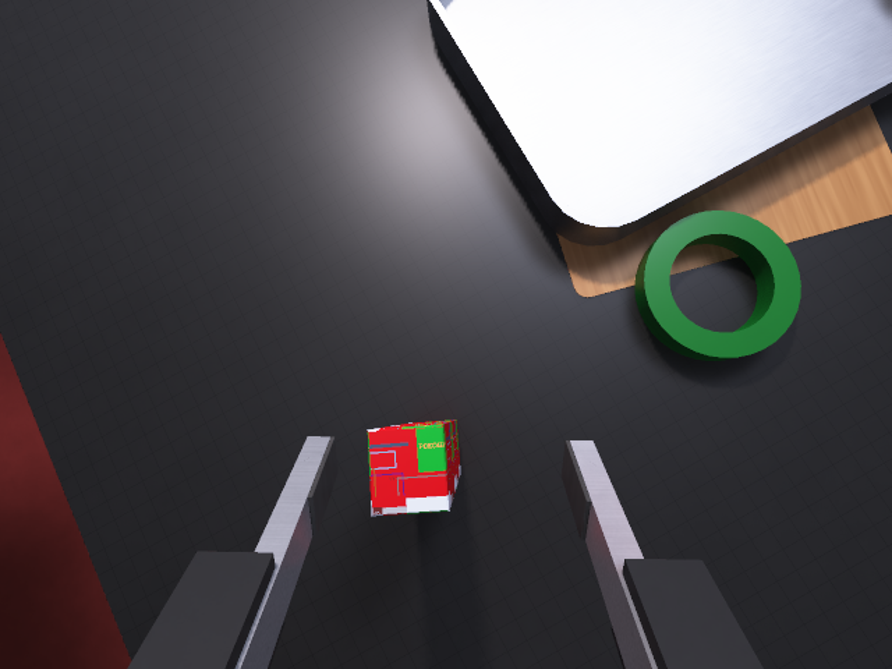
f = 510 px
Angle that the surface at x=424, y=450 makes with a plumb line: 90°
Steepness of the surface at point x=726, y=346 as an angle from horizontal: 0°
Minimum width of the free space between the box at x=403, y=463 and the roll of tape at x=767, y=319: 16.7 centimetres
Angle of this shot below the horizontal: 81°
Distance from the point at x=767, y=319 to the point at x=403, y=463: 29.5 centimetres
